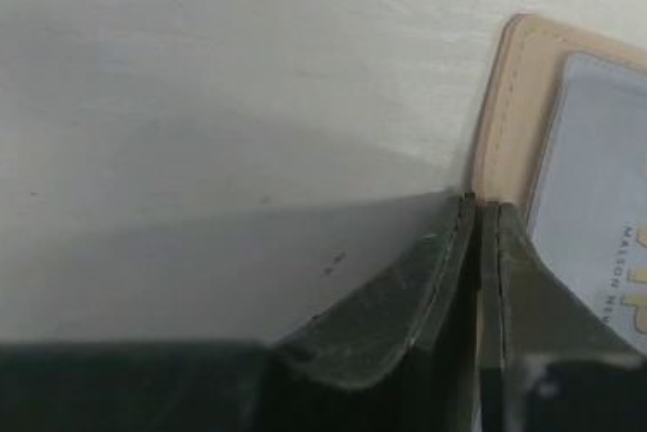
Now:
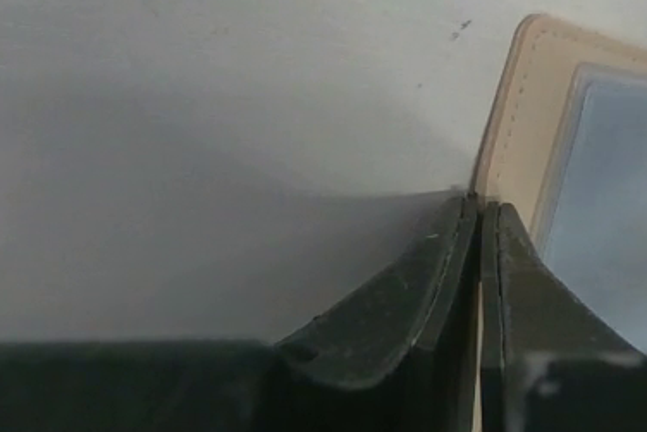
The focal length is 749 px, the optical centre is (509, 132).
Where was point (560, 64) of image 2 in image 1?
moved
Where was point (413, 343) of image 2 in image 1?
on the gripper
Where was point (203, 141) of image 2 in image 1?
hidden
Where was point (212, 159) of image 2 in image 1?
out of view
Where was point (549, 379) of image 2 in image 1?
on the gripper
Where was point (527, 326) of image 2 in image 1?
on the gripper
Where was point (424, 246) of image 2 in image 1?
on the gripper
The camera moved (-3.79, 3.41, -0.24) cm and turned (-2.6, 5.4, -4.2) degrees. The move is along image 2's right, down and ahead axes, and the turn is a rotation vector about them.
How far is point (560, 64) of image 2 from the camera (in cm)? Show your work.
Match in image 1: it moved, so can't triangulate
Depth by eye ≈ 15.7 cm
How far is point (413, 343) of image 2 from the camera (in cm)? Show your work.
Match in image 1: it moves with the camera, so can't triangulate
Depth by eye ≈ 7.9 cm
